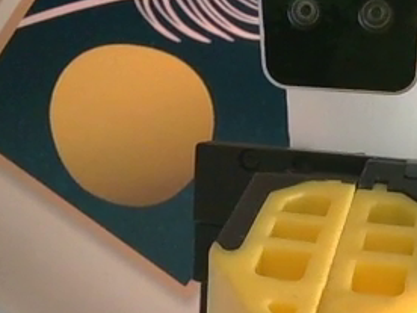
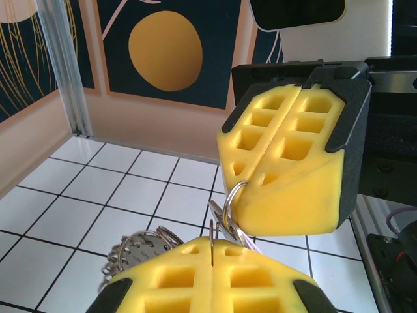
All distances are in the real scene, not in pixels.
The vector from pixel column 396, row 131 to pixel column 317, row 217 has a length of 2.6 inches.
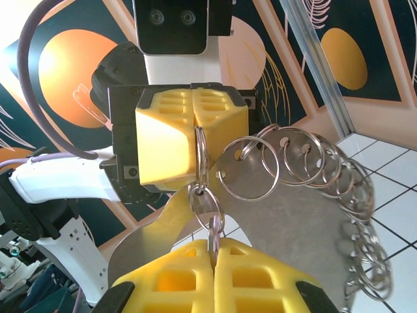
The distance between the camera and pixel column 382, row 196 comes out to 21.1 inches.
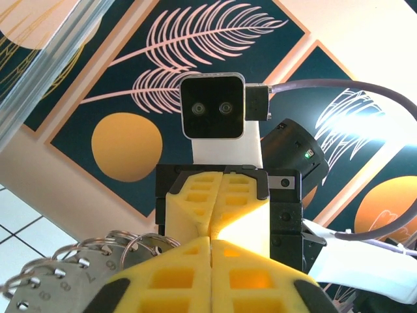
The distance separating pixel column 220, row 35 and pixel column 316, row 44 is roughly 9.2 inches.
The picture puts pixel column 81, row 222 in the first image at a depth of 27.3 inches.
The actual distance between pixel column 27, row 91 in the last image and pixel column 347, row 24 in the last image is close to 30.5 inches.
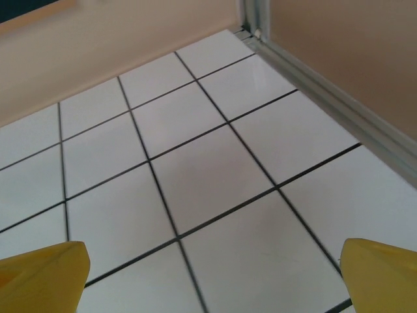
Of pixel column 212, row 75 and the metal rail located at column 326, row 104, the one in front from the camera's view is the metal rail located at column 326, row 104.
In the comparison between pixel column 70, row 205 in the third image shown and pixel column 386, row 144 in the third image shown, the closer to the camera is pixel column 70, row 205 in the third image shown.
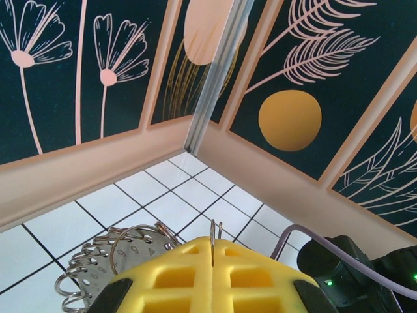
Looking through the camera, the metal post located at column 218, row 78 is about 31.0 inches away.
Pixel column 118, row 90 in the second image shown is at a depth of 26.5 inches.
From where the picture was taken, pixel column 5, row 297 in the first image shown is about 27.7 inches away.
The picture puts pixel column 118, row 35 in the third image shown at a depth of 27.0 inches.
